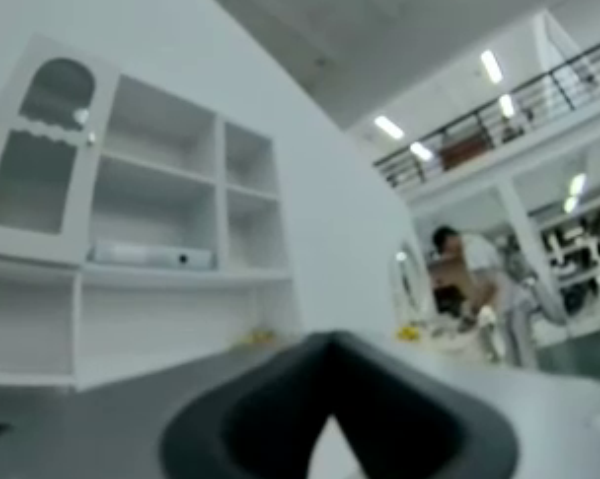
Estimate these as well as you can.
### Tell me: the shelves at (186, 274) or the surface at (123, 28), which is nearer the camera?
the shelves at (186, 274)

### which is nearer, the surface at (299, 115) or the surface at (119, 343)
the surface at (119, 343)

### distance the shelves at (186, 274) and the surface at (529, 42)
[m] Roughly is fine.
6.6 m

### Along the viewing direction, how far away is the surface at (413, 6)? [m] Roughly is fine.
4.5 m

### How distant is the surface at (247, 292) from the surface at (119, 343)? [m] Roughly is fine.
0.5 m

